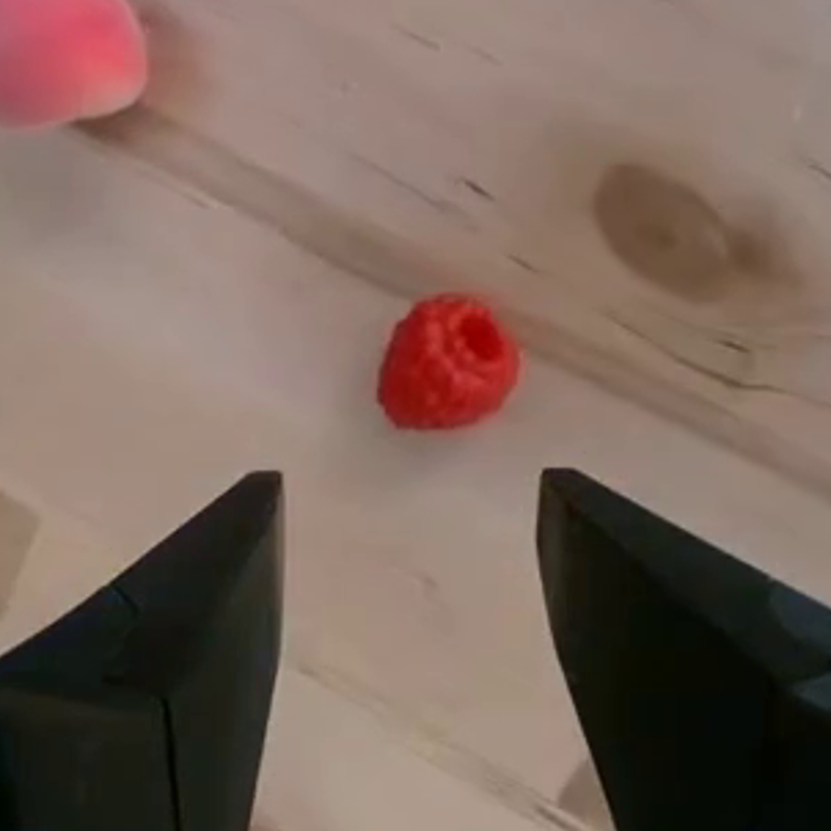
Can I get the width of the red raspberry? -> Looks like 24 mm.
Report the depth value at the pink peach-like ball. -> Around 153 mm.
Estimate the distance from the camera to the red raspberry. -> Roughly 151 mm from the viewpoint.
